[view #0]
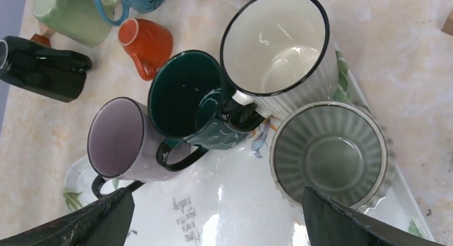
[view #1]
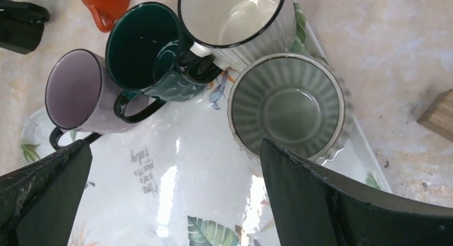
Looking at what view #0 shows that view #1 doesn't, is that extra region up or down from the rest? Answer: up
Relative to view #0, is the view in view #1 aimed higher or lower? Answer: lower
